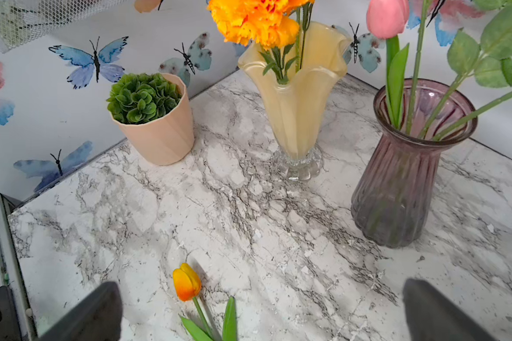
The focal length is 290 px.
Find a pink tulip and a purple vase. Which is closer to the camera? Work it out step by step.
Pink tulip: pixel (389, 2), depth ≈ 24.8 cm
Purple vase: pixel (406, 190), depth ≈ 34.1 cm
Compare the depths: 24.8 < 34.1
Answer: pink tulip
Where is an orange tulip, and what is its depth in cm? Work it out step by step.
Pixel: (187, 281)
Endpoints: (174, 270), (197, 295)
Size in the image = √((197 − 174)² + (295 − 270)²) = 34 px
Real size ≈ 4.3 cm
Distance = focal length × real size / size in the image = 290 × 4.3 / 34 = 36.7 cm
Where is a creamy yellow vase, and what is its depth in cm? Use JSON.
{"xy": [295, 103], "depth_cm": 37.4}
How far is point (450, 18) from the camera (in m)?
0.50
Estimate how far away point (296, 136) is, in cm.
43.0
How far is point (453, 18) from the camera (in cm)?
49.4
